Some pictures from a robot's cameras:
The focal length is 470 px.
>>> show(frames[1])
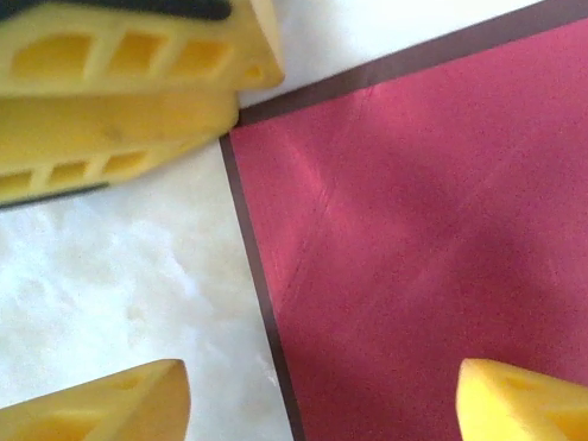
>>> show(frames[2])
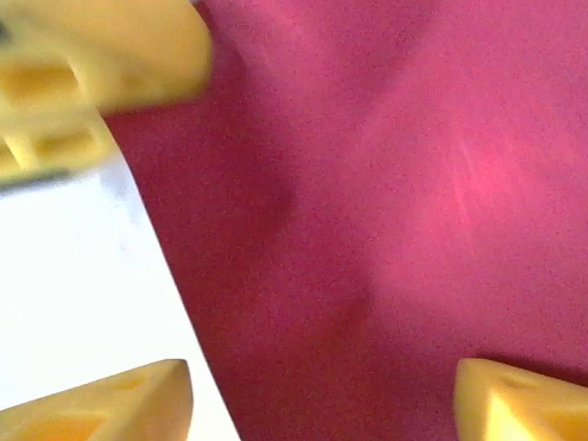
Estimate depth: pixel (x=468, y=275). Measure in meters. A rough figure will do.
0.09 m.

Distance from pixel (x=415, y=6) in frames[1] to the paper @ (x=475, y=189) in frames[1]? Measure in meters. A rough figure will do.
0.04 m.

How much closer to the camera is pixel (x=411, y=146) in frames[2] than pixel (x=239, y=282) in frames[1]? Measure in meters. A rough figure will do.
0.03 m.

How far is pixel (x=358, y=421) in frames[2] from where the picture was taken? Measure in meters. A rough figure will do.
0.11 m.

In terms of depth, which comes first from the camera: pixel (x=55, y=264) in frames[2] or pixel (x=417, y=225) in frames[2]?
Pixel (x=417, y=225) in frames[2].

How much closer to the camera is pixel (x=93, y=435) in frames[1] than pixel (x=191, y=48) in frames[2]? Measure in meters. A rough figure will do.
0.02 m.

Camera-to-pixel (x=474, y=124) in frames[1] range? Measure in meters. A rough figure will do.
0.10 m.

